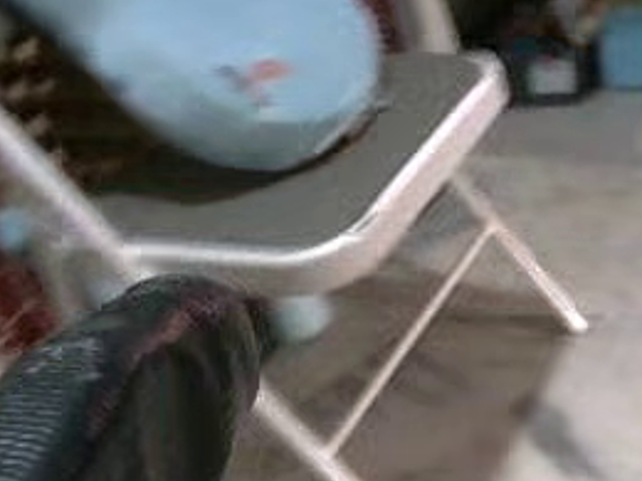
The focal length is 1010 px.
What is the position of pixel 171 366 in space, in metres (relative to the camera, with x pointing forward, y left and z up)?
(0.082, 0.011, -0.010)

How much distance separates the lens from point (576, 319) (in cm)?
127.5

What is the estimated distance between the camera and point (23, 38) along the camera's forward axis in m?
1.051

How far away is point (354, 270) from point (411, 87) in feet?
0.846

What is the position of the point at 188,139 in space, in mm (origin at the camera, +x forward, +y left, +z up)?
(930, 113, 88)

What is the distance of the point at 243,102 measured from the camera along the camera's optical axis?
35.90 inches

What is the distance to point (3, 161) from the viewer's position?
0.903 meters

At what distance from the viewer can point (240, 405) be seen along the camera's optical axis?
0.103 m

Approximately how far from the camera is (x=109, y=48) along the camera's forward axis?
919mm

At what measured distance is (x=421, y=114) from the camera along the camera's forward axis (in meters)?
0.966

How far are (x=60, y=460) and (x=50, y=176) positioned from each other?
0.866 m

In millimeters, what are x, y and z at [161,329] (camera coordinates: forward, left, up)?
(84, 12, -7)

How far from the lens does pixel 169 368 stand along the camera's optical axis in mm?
82

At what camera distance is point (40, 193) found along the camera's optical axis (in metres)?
0.907
